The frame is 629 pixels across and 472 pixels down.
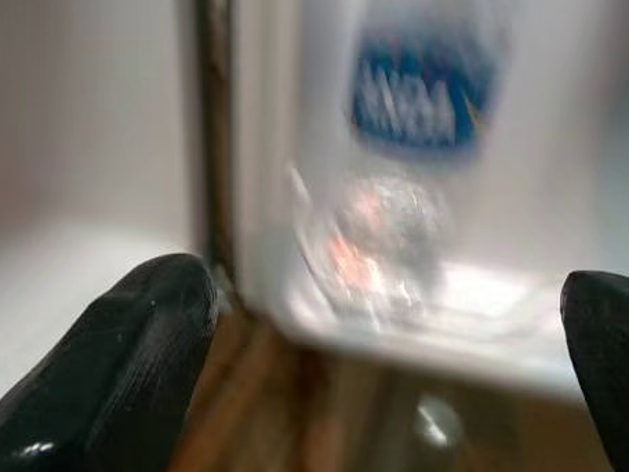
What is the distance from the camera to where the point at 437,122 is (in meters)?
0.206

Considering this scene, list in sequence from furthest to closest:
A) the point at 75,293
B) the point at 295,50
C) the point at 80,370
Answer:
1. the point at 75,293
2. the point at 295,50
3. the point at 80,370

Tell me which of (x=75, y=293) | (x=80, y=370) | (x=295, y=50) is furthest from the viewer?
(x=75, y=293)

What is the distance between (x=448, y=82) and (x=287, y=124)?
0.361 feet

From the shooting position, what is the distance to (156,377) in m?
0.072

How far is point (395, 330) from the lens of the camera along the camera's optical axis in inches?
11.21

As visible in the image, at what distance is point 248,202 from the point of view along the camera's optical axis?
0.318m

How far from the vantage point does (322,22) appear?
0.856 feet

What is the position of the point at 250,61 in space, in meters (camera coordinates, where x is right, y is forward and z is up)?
(-0.032, 0.280, 0.087)

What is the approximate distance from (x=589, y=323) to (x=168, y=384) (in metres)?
0.065

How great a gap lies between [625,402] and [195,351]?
64 millimetres

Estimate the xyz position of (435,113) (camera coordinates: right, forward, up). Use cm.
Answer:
(4.5, 20.5, 4.5)

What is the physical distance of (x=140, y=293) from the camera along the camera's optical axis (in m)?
0.079

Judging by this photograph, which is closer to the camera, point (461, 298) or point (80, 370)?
point (80, 370)

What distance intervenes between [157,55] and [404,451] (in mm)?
781

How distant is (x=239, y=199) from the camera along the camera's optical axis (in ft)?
1.055

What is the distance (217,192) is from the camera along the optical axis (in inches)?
13.25

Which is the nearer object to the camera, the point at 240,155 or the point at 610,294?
the point at 610,294

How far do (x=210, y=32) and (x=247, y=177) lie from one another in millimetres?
77

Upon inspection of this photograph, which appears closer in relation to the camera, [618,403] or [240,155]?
[618,403]

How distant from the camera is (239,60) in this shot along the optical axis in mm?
282

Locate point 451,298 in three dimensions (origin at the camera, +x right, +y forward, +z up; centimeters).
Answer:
(7.2, 29.3, -3.3)

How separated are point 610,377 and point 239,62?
243mm
